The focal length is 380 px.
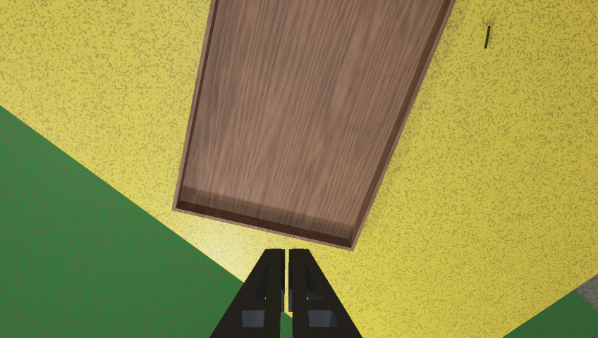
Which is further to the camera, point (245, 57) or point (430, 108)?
point (430, 108)

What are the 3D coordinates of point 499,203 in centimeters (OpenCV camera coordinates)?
(22.8, 3.9, 42.7)

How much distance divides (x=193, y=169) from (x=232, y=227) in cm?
8.1

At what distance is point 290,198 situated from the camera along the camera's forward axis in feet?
1.35

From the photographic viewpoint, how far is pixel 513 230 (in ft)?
1.45

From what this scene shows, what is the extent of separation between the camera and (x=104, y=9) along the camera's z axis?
334 millimetres

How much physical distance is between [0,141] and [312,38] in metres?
1.45

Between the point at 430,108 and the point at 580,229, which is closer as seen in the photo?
the point at 430,108

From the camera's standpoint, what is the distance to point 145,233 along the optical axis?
1.49m

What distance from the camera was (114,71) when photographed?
355mm

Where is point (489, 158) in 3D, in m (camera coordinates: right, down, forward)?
(0.205, -0.011, 0.406)

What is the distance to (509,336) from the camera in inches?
70.47

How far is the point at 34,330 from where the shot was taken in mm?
1654

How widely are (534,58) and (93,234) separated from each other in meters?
1.57

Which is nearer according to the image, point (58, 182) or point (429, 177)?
point (429, 177)

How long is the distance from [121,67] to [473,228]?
1.362 feet

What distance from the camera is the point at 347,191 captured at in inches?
16.15
